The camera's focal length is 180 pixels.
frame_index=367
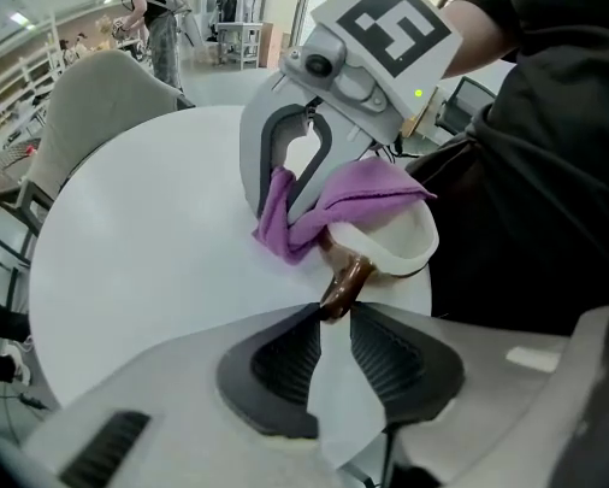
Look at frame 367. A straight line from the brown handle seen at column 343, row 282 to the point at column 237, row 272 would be 9.9 centimeters long.
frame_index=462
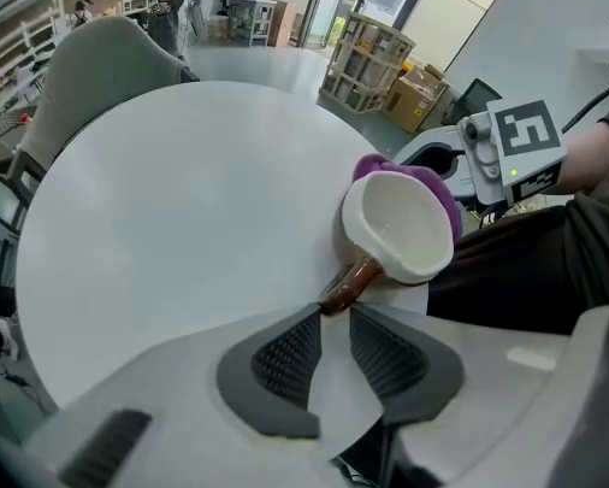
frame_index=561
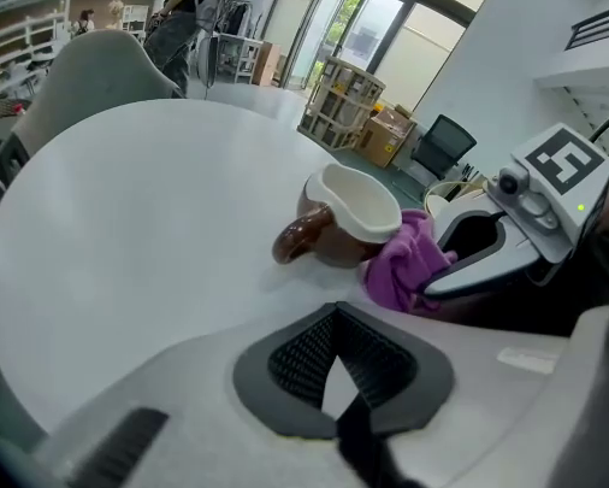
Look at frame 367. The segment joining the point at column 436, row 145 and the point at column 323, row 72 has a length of 291.7 centimeters.
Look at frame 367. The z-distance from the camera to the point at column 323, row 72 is 8.1 centimeters.
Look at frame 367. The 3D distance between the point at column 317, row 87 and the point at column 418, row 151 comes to 237.6 centimeters.
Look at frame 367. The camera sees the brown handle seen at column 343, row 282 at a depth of 11.5 centimeters.
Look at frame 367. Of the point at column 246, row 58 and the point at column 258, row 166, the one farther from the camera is the point at column 246, row 58.
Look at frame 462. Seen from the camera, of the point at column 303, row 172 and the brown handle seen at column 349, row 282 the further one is the point at column 303, row 172.
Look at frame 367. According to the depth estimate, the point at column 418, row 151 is 175.8 centimeters from the camera.
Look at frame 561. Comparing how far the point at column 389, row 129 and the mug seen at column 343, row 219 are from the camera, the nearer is the mug seen at column 343, row 219.
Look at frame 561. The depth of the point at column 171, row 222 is 16.1 centimeters.
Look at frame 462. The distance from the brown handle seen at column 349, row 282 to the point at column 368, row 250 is 2.3 centimeters.
